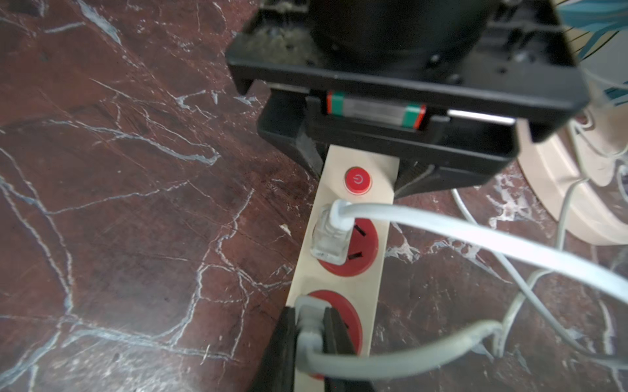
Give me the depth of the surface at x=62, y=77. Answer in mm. 134 millimetres
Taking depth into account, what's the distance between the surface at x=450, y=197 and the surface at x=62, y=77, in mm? 298 millimetres
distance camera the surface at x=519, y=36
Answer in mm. 68 millimetres
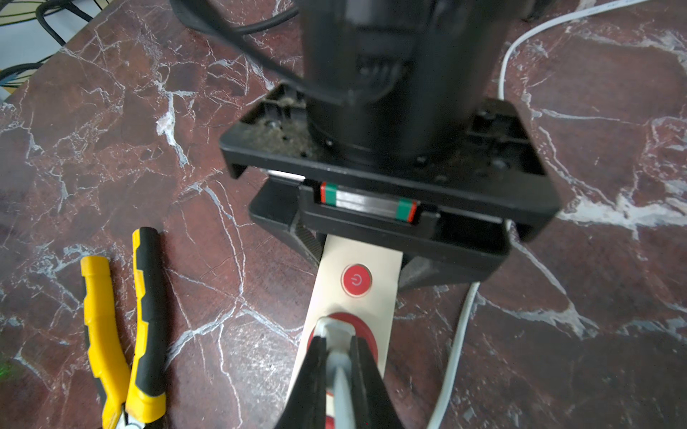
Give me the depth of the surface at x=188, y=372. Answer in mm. 167 millimetres
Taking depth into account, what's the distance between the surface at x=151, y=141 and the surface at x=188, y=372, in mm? 196 millimetres
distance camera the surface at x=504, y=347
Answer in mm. 140 millimetres
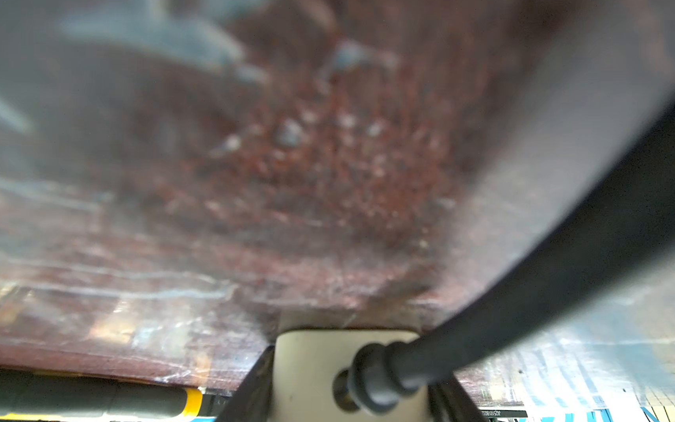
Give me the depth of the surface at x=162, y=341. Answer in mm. 93 millimetres
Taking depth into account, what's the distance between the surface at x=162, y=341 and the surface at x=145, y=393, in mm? 110 millimetres
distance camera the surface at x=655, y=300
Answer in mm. 61 millimetres
